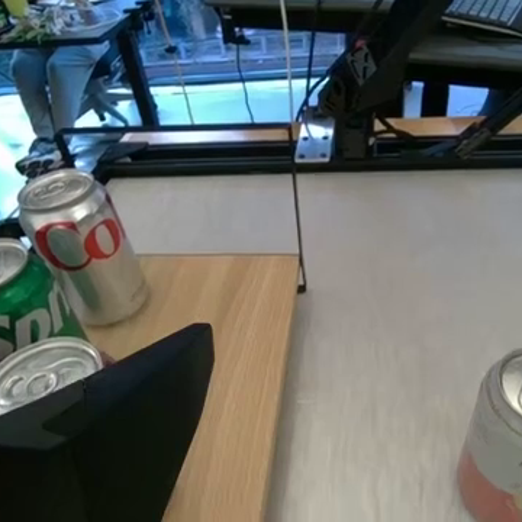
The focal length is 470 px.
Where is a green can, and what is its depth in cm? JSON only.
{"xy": [0, 309], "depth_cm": 26.2}
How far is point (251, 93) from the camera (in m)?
2.811
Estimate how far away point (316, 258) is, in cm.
51.8
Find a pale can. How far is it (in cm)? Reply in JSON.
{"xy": [519, 470], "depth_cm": 25.1}
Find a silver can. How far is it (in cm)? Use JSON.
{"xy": [61, 360], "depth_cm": 21.6}
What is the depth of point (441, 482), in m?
0.328
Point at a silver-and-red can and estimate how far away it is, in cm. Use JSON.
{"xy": [68, 216], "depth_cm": 32.8}
